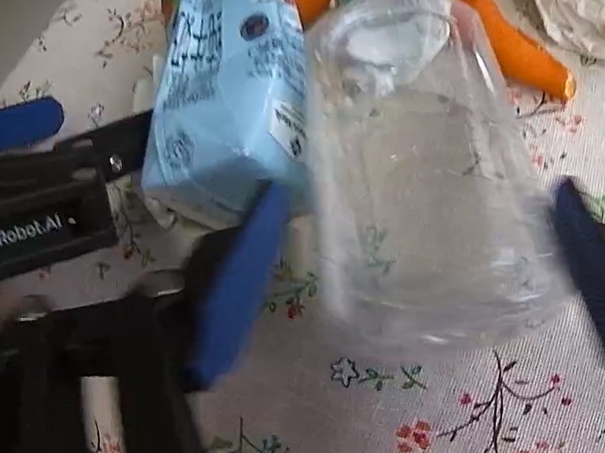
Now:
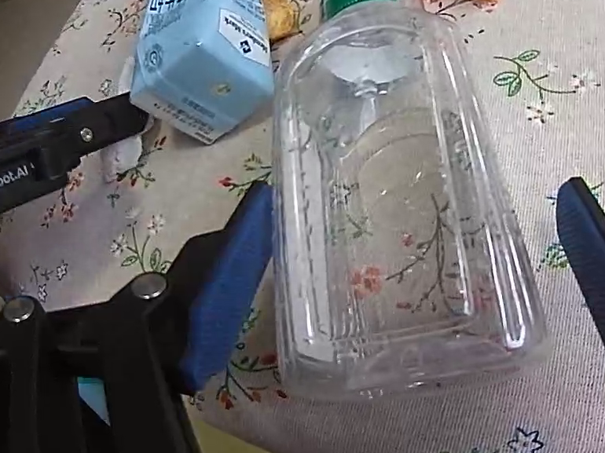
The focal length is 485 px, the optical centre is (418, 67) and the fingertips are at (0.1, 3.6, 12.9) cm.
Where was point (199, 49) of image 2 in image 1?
[243, 158]
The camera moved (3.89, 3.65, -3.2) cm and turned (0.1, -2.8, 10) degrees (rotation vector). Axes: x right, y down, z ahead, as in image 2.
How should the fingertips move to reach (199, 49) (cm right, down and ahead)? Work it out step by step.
Match in image 1: (243, 158)
Lens distortion: large, but it mostly cancels out here
Corrected for the turn = (243, 158) rotated by (-0.1, 2.8, -10) degrees = (287, 184)
Shift in y = 184 - 49 = 135 px
Pixels from centre = 184 - 67 = 117 px
Depth = (focal length * move down - pixels from centre * move ahead) / shift = (485 * 3.65 - 117 * (-3.2)) / 135 = (1770.25 - (-374.4)) / 135 = 2144.65 / 135 = 15.9 cm
Right of the camera ~ -7.7 cm
Down from the camera ~ -0.6 cm
Offset = (right, down, depth) - fingertips = (-7.7, -0.6, 15.9) - (0.1, 3.6, 12.9) = (-7.8, -4.2, 3.0) cm
Between the fingers? no
